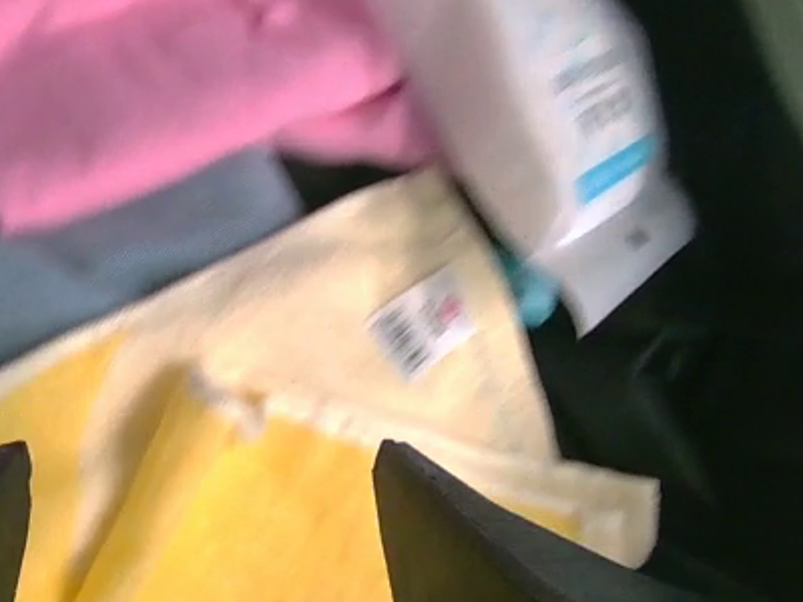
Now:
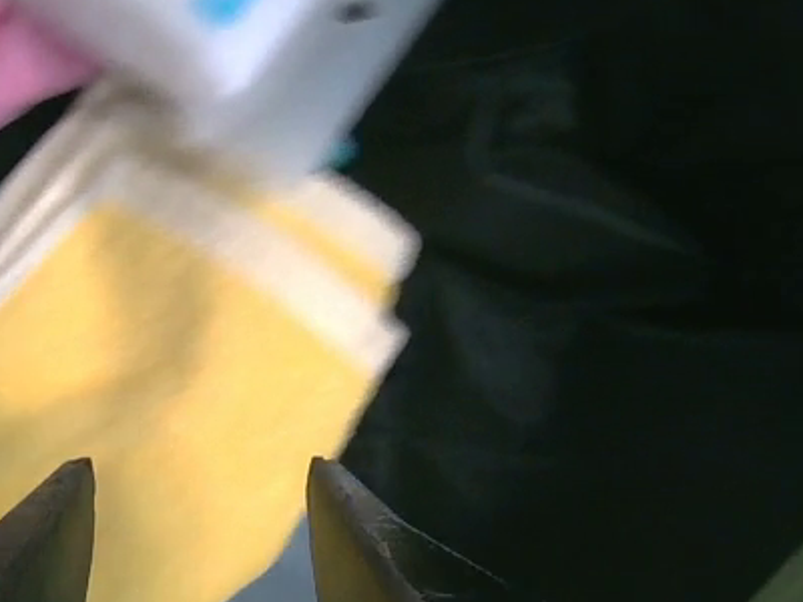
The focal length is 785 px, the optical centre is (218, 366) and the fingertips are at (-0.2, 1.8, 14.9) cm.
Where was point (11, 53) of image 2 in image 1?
[390, 119]
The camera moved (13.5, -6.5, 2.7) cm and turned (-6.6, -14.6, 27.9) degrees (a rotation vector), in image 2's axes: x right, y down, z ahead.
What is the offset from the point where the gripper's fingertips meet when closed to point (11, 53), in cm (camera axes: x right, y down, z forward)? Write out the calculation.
Match in image 1: (390, 119)
Lens distortion: small
Corrected for the turn = (390, 119) rotated by (6.6, 14.6, -27.9) degrees = (440, -115)
Shift in x = 440 - 11 = 429 px
Pixels from centre = 440 - 218 = 222 px
Depth = (focal length * move right - pixels from centre * move ahead) / shift = (785 * 13.5 - 222 * 2.7) / 429 = (10597.5 - 599.4) / 429 = 9998.1 / 429 = 23.3 cm
Right of the camera ≈ -6.3 cm
Down from the camera ≈ -9.4 cm
Offset = (right, down, depth) - fingertips = (-6.3, -9.4, 23.3) - (-0.2, 1.8, 14.9) = (-6.1, -11.2, 8.4) cm
Would closing now pinch that exact spot? no
